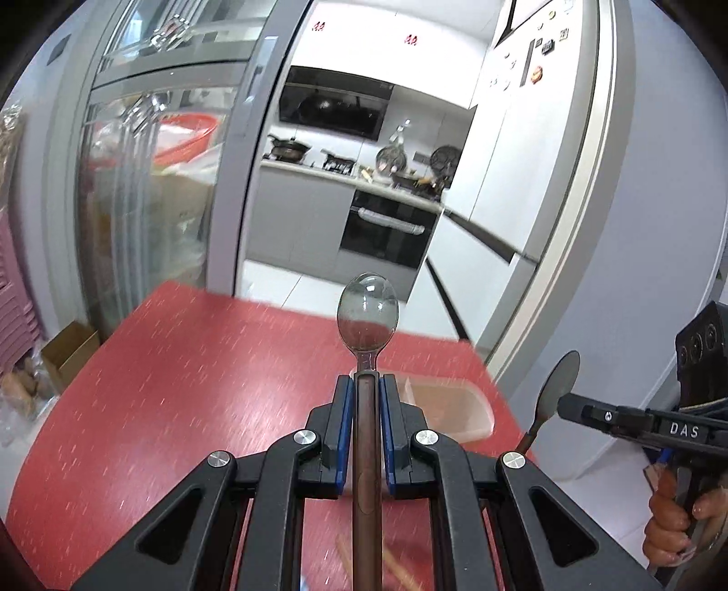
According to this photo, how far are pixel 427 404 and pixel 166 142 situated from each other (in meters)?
0.786

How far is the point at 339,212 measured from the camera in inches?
72.42

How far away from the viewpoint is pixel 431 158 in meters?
2.056

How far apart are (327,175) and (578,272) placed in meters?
1.673

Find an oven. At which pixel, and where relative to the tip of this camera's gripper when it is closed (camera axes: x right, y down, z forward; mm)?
(386, 227), offset (130, -613, 1748)

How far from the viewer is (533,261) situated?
592mm

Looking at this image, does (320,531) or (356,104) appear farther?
(356,104)

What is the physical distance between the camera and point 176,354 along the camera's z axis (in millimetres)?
368

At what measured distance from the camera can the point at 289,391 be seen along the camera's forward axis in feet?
1.280

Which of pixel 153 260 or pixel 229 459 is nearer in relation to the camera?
pixel 229 459

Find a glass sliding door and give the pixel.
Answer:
(150, 182)

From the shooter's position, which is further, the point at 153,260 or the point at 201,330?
the point at 153,260

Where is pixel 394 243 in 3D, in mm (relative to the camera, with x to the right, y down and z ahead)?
(193, -475, 1934)

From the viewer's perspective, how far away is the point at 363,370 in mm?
134

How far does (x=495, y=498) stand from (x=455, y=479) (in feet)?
0.054

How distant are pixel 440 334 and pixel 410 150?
1.778 m

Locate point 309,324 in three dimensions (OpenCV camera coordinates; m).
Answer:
(-0.117, 0.028, 0.559)

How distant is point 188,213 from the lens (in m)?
0.619

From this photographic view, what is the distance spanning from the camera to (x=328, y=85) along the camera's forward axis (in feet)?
5.234
